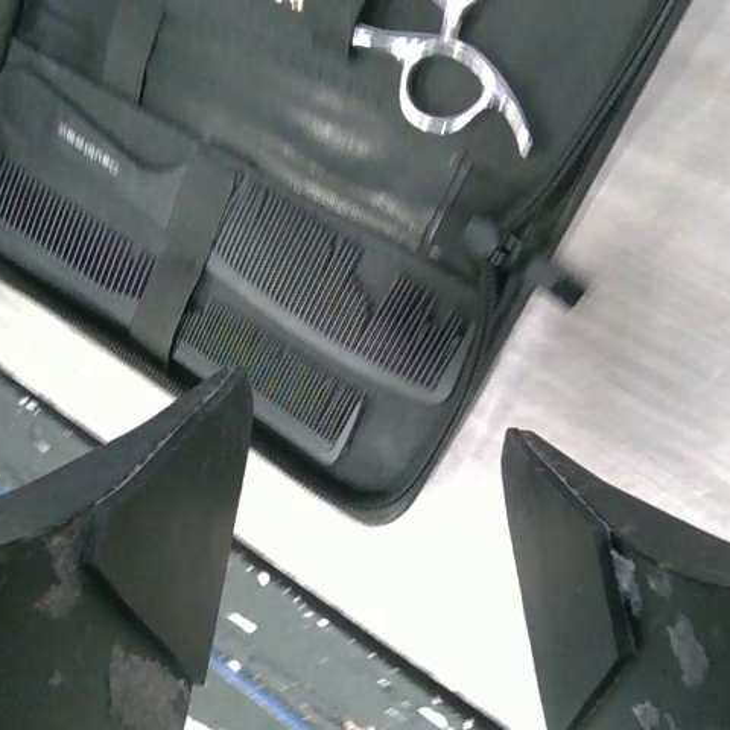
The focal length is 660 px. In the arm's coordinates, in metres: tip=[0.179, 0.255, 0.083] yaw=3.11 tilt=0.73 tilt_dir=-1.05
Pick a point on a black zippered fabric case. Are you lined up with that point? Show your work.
Black zippered fabric case: at (186, 174)
Where the gripper would land, going straight down: (462, 369)
Gap right in the image ≈ -0.106 m
Gap up in the image ≈ 0.060 m
Image right, in the arm's axes = (cos(yaw), sin(yaw)) = (cos(3.11), sin(3.11)) = (-1.000, 0.032)
Image up, in the arm's axes = (-sin(yaw), cos(yaw)) = (-0.032, -1.000)
Move = gap right × image right + gap up × image up = -0.106 × (-1.000, 0.032) + 0.060 × (-0.032, -1.000) = (0.104, -0.063) m
Target = tip + move = (0.179, 0.255) + (0.104, -0.063) = (0.283, 0.192) m
Length of the move = √(0.104² + (-0.063)²) = 0.122 m
Lined up (within 0.02 m)? 0.122 ≥ 0.02, so no
